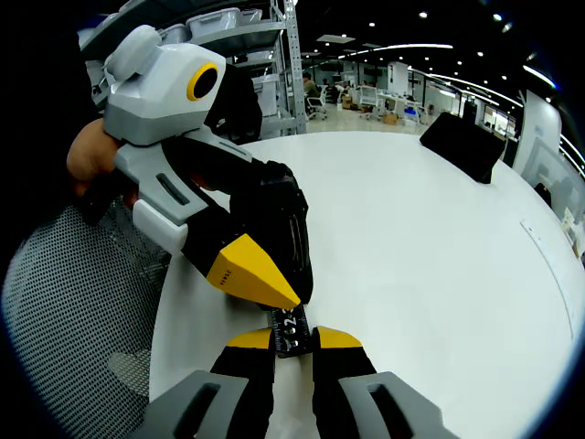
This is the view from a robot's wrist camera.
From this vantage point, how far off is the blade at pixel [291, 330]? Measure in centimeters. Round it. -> Its depth is about 11 cm.
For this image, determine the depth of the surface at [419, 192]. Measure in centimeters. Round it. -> Roughly 24 cm.
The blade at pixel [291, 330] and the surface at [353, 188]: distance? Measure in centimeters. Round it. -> My estimate is 21 cm.
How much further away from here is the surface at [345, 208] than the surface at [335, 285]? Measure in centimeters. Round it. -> Approximately 7 cm.
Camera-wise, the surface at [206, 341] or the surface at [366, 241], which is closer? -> I'd say the surface at [206, 341].
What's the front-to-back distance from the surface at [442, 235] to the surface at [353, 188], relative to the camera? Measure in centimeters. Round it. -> By about 8 cm.
